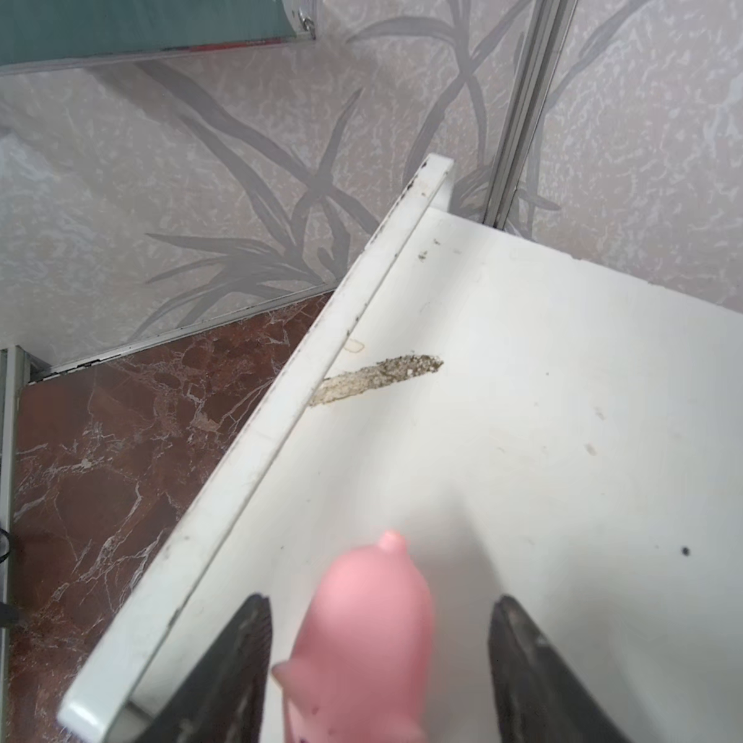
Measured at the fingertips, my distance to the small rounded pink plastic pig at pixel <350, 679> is 1.3 cm.
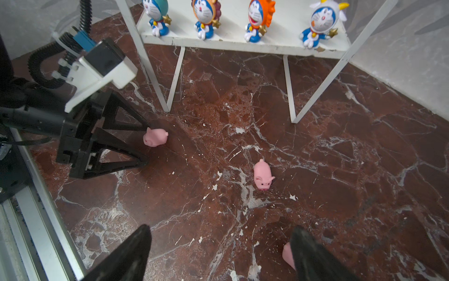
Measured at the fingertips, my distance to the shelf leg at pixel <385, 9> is 25.7 cm.
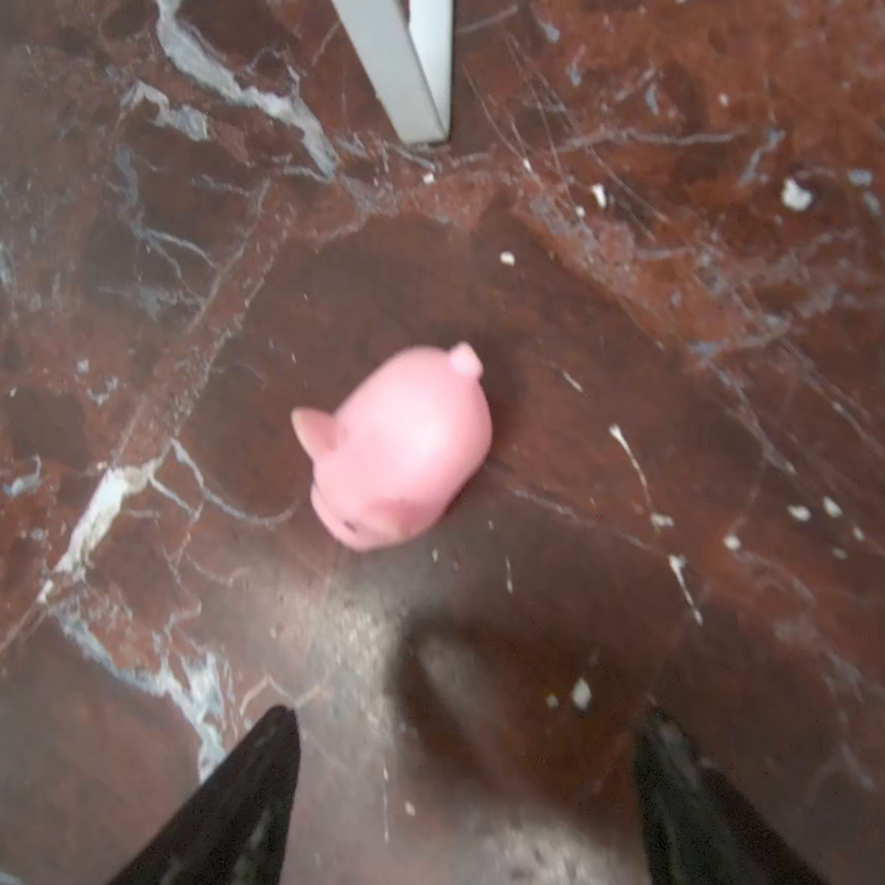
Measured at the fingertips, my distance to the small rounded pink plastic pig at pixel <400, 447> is 5.2 cm.
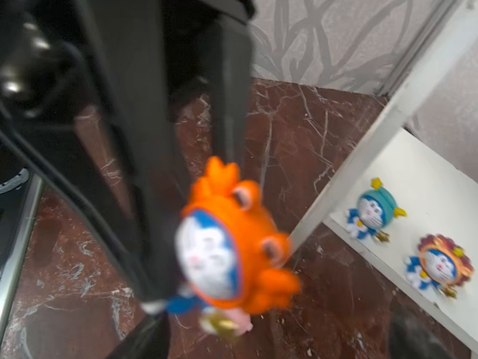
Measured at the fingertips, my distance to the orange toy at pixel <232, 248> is 3.7 cm.
